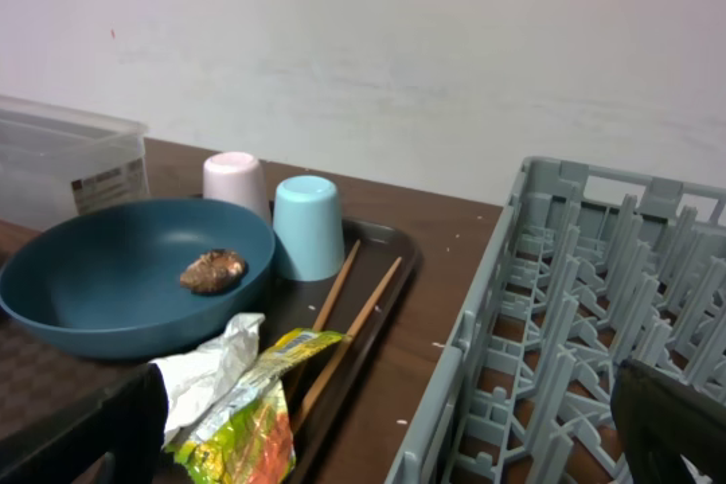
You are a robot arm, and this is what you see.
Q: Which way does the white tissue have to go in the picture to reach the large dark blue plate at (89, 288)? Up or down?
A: up
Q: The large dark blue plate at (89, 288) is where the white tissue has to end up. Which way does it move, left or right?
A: left
